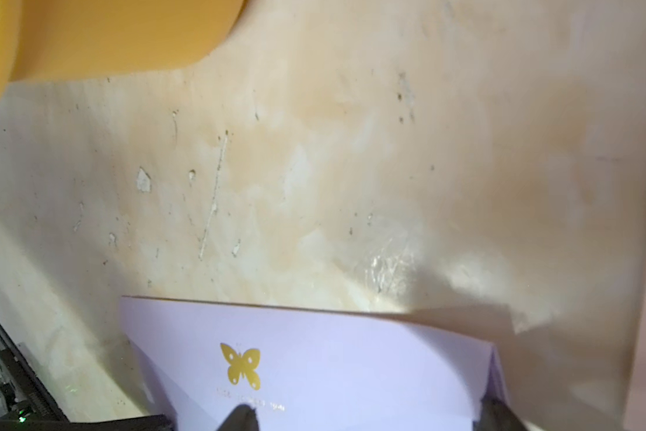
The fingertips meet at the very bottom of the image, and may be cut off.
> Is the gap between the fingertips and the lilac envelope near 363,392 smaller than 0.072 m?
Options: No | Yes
Yes
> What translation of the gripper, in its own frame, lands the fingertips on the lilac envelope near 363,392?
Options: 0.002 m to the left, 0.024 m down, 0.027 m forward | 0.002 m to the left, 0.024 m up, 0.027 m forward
0.002 m to the left, 0.024 m down, 0.027 m forward
